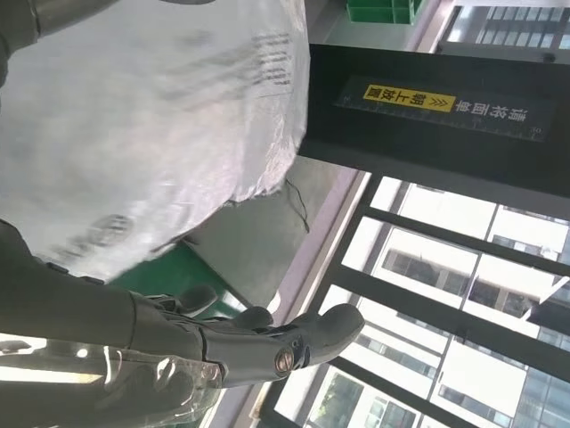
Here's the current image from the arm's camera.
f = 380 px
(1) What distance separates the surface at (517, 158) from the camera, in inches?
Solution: 14.2
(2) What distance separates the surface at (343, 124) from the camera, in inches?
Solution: 17.2
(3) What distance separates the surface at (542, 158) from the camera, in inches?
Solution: 13.9
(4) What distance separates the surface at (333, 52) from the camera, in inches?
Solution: 19.6
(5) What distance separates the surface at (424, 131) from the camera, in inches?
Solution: 15.9
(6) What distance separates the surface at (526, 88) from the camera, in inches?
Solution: 15.4
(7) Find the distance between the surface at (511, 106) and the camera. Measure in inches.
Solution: 15.3
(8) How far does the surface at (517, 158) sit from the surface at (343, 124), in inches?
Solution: 6.8
